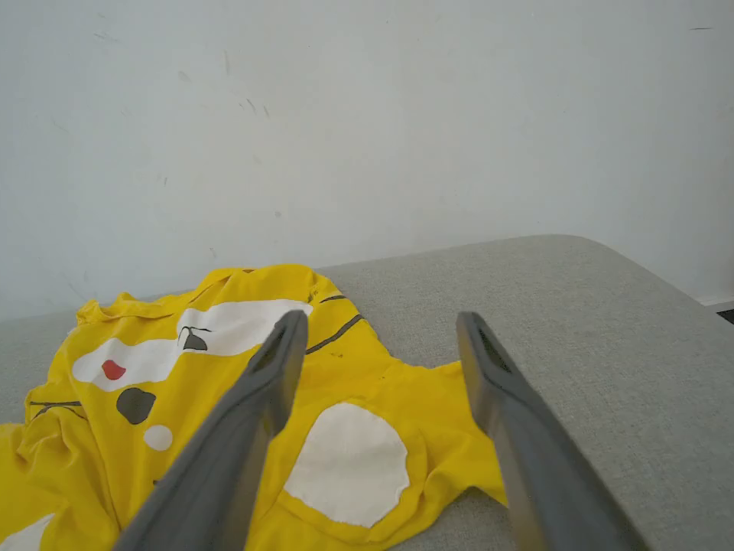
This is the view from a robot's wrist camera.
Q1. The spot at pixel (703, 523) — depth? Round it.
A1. The distance between the lens and the spot at pixel (703, 523) is 0.17 metres.

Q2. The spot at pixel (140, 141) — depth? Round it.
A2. The distance between the lens and the spot at pixel (140, 141) is 0.55 metres.

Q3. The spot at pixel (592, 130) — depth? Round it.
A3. The distance between the lens and the spot at pixel (592, 130) is 0.56 metres.

